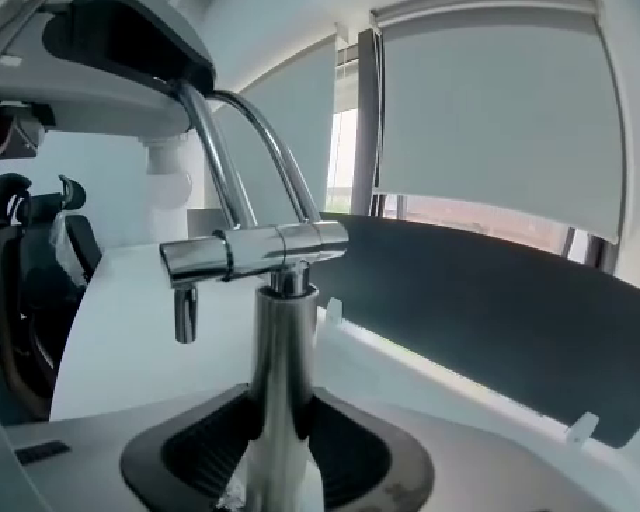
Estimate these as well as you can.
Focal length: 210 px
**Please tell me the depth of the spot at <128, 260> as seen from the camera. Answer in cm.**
86.1 cm

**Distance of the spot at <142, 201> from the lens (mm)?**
1197 mm

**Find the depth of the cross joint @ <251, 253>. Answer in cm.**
6.5 cm

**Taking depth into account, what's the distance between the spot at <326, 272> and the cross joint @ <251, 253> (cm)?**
45.7 cm

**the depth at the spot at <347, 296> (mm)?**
484 mm

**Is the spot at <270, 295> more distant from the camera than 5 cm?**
Yes

